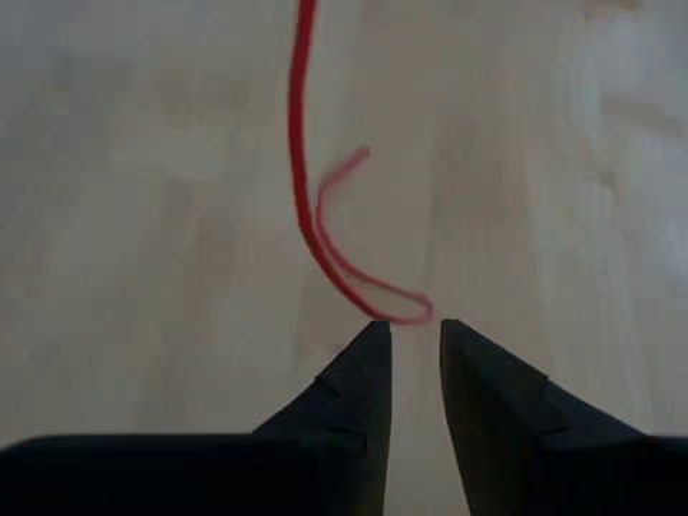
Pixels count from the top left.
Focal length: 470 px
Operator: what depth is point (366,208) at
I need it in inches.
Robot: 7.4 inches
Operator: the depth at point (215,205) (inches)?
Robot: 7.2 inches
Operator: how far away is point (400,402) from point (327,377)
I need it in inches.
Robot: 3.4 inches
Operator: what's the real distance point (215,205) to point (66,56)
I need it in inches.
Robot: 4.1 inches
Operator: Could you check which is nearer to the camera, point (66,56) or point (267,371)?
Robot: point (267,371)
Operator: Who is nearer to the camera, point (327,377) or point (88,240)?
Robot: point (327,377)
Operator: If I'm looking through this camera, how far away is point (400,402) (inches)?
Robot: 6.0 inches
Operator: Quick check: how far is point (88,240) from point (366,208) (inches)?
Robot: 4.1 inches
